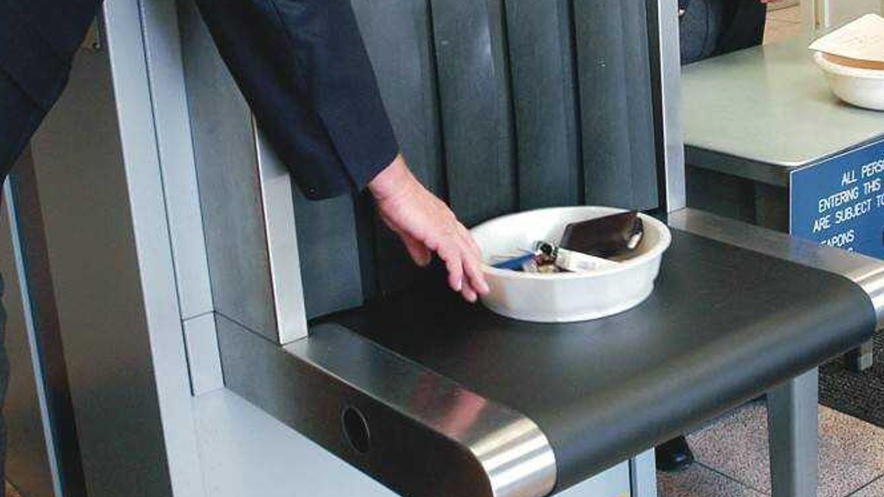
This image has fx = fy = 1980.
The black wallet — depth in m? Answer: 2.66 metres
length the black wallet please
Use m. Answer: 0.11 metres
